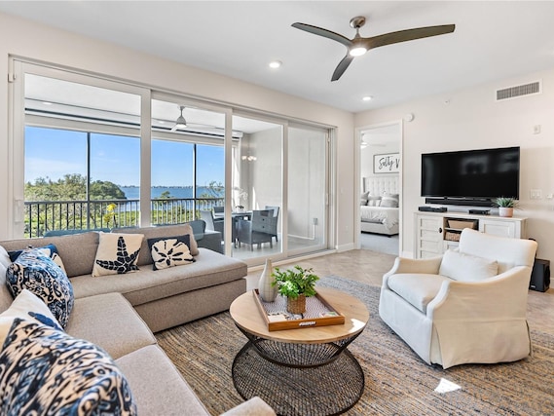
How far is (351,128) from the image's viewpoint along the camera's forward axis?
607 cm

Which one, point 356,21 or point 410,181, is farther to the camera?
point 410,181

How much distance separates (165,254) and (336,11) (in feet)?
8.92

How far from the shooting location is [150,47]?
3.22 metres

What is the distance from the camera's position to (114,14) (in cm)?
262

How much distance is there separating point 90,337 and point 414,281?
230 cm

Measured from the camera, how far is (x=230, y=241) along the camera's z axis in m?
4.26

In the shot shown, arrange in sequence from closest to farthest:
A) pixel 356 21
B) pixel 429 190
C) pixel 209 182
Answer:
pixel 356 21, pixel 209 182, pixel 429 190

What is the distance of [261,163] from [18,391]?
4390mm

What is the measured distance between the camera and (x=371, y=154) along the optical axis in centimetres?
1002

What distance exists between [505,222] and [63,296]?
4729 millimetres

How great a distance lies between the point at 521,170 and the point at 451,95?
1529mm

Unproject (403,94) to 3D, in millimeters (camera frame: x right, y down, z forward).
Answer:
(2079, -1859, 4915)

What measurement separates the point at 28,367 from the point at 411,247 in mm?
5450

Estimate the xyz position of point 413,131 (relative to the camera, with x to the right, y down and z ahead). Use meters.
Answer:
(2.38, -1.34, 5.22)

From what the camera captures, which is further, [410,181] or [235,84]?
[410,181]

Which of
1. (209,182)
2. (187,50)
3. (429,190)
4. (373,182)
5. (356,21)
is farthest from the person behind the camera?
(373,182)

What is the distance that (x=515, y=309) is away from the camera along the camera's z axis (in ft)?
6.86

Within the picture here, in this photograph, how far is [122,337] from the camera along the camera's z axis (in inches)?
61.3

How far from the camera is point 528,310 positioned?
3113 millimetres

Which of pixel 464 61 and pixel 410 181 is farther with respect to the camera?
pixel 410 181

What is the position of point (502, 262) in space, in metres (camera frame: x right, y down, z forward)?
(1.75, 0.42, 2.33)

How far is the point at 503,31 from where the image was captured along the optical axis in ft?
9.69
